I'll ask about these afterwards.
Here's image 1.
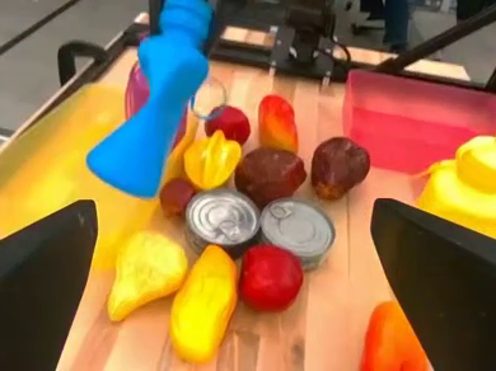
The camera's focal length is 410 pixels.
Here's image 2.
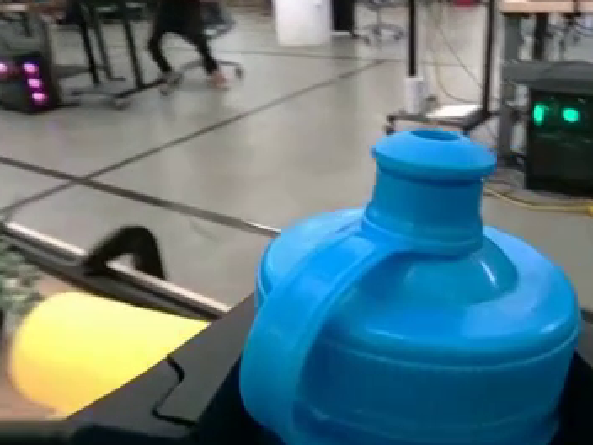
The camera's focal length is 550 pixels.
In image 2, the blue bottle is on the right.
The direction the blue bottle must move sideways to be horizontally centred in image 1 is right.
